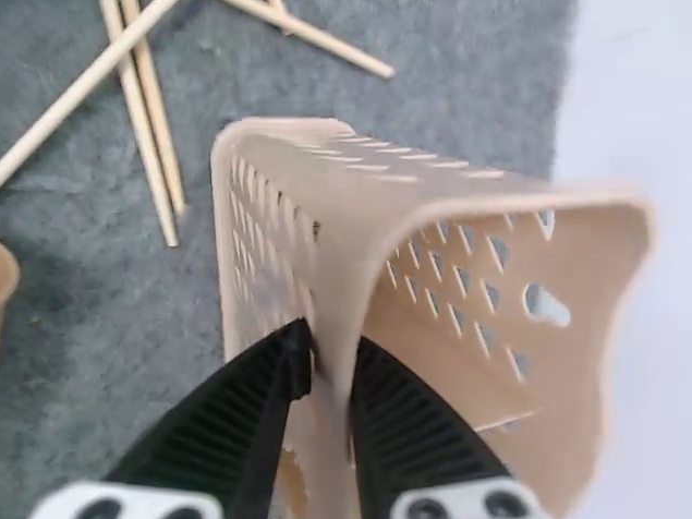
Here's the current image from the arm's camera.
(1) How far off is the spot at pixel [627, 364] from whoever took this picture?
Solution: approx. 32.6 cm
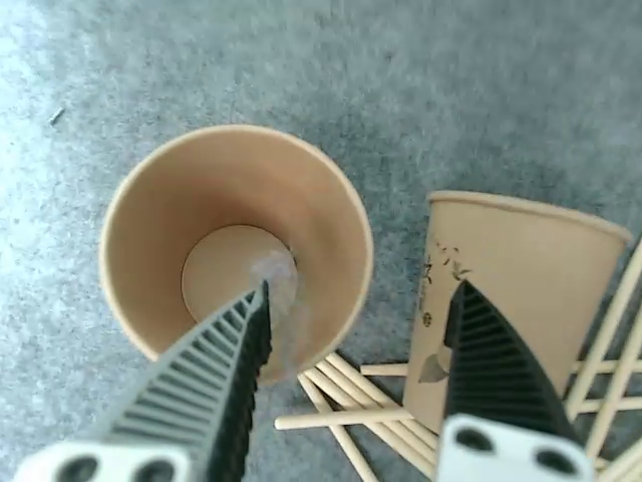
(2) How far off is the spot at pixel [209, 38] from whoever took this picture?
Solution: approx. 20.8 cm
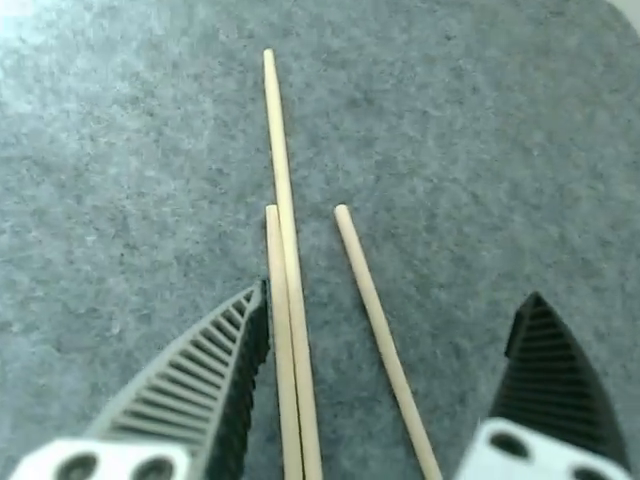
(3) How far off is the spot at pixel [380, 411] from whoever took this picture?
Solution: approx. 15.5 cm
